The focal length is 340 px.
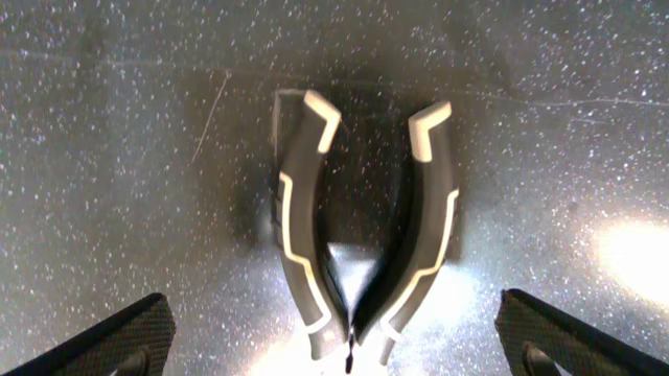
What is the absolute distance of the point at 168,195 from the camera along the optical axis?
0.122 m

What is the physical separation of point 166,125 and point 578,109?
13.9cm

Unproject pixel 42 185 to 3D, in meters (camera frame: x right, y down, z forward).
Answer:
(-0.104, -0.001, 0.122)

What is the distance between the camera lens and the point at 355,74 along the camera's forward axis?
0.363ft

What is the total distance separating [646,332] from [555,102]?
101 mm

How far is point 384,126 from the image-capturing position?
0.376 ft

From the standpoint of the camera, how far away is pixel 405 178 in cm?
11.9

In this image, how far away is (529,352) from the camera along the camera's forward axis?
0.077 metres

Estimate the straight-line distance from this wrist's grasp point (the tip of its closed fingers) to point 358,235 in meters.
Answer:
0.035

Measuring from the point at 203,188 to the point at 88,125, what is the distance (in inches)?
1.75

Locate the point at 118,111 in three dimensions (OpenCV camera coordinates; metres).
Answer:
(-0.071, -0.027, 0.115)

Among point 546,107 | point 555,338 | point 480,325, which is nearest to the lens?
point 555,338

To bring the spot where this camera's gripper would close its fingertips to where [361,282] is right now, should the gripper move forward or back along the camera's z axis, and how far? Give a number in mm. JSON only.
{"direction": "forward", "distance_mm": 33}

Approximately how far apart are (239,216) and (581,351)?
4.00 inches

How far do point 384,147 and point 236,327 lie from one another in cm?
9.1

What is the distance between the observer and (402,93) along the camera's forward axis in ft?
0.367

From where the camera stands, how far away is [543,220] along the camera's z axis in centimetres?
12.2

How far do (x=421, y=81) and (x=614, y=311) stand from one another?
11.8cm

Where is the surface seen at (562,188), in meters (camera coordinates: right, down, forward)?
(0.084, 0.000, 0.119)

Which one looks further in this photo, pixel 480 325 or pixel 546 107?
pixel 480 325

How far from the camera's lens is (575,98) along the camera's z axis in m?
0.112

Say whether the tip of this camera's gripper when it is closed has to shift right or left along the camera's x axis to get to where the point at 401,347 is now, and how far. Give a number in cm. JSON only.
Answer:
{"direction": "right", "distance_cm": 3.0}

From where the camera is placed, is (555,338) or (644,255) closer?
(555,338)

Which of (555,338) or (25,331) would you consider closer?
(555,338)

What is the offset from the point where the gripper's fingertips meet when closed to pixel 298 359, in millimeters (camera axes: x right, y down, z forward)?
(-12, 34, 41)

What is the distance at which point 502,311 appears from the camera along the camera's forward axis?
0.092m

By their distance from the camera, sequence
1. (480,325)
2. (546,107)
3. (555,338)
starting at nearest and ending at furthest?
(555,338), (546,107), (480,325)
